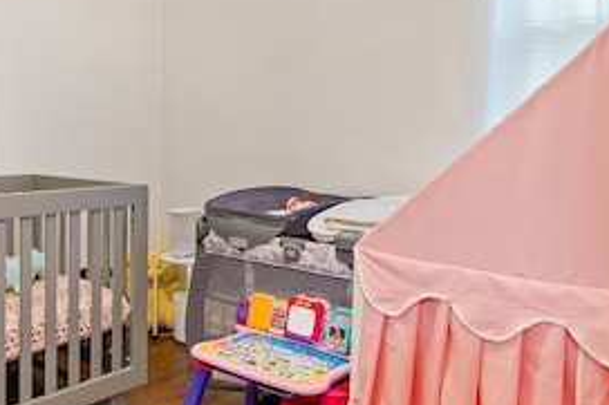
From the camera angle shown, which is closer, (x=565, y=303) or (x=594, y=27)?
(x=565, y=303)

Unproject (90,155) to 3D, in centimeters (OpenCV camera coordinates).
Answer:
(-110, -24, 319)

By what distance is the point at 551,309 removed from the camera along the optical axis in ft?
3.95

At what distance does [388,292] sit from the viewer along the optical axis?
53.3 inches

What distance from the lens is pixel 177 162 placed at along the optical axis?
3504 mm

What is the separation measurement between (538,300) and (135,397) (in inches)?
70.0

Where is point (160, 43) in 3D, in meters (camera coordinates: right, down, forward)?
(-0.80, -0.88, 3.49)

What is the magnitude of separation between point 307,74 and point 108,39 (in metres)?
1.06

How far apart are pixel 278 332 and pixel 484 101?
117 cm

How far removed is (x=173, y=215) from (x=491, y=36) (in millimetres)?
1582

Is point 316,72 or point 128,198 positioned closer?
point 128,198

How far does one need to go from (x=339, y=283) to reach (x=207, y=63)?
5.09 ft

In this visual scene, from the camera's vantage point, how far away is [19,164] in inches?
111

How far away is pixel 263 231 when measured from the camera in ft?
7.99

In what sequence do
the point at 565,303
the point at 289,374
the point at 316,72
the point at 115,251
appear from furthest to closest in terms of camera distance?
the point at 316,72
the point at 115,251
the point at 289,374
the point at 565,303

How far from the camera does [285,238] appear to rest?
2.39 m

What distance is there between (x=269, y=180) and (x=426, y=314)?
1906 mm

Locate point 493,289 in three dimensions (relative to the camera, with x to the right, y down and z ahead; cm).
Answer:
(31, 15, 126)

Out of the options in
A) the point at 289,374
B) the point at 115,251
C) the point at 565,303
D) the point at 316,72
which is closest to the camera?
the point at 565,303

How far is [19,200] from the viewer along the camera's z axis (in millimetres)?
1914

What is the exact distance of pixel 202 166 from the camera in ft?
11.2

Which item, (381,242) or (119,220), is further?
(119,220)

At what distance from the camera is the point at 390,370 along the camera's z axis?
1366 millimetres
